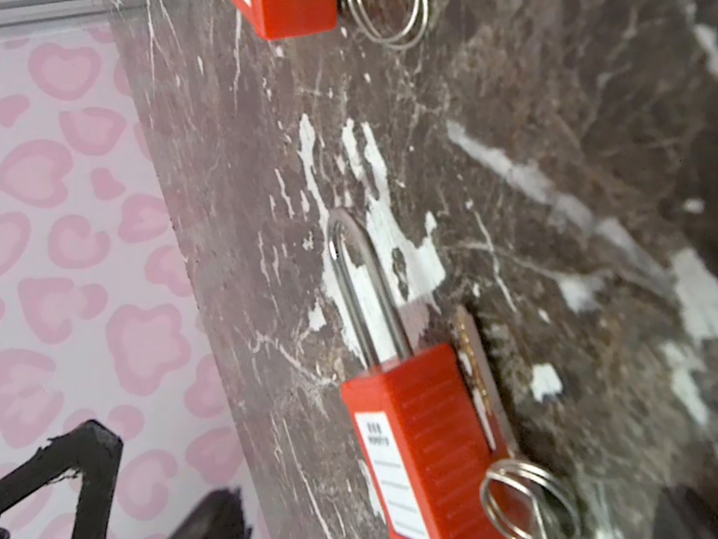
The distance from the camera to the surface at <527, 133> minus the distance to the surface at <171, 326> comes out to -62.9cm.
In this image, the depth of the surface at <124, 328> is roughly 72.0cm.
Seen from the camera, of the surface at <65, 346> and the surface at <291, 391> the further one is the surface at <65, 346>.
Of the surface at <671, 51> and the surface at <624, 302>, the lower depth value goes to the surface at <671, 51>.
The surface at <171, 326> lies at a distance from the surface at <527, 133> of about 67.3cm.
